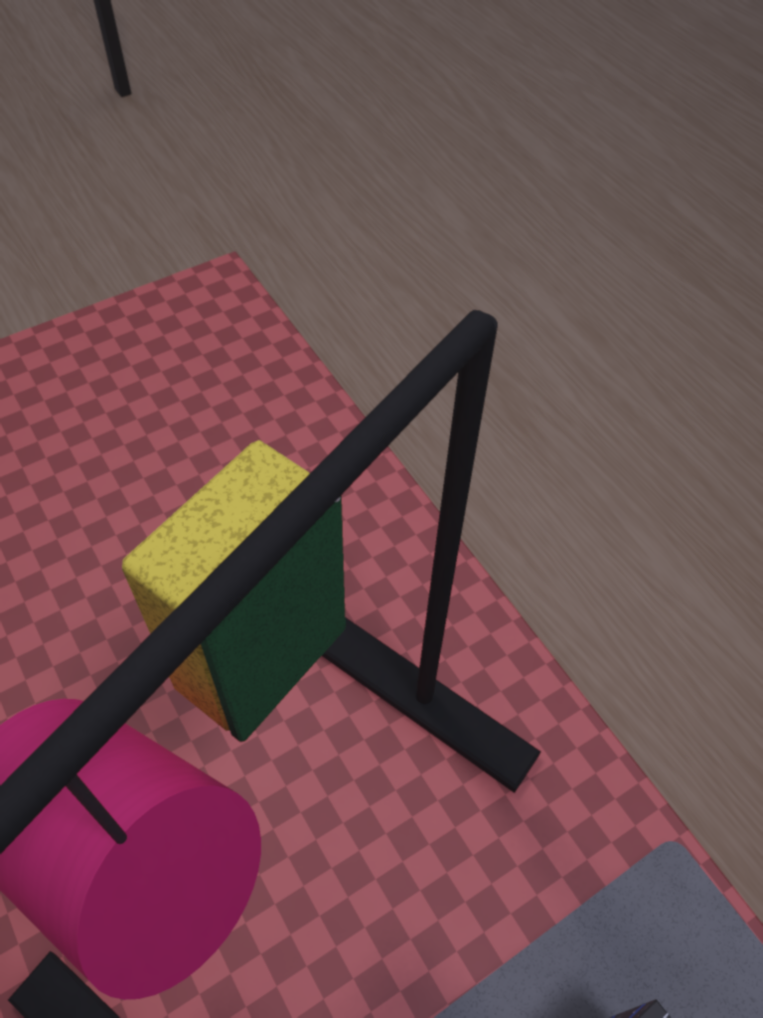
depth to the mug near (138, 884) (centimetres)	28.6
dist the mug near (138, 884) to the sponge near (271, 611) (centimetres)	9.8
deeper of point (627, 341) and point (482, 105)	point (482, 105)
camera depth of the sponge near (271, 611) (centimetres)	28.4
greater camera distance (point (383, 699), point (62, 973))	point (383, 699)
point (287, 50) depth (centimetres)	265.8
line length point (383, 699) to point (287, 50) (centimetres)	256.9
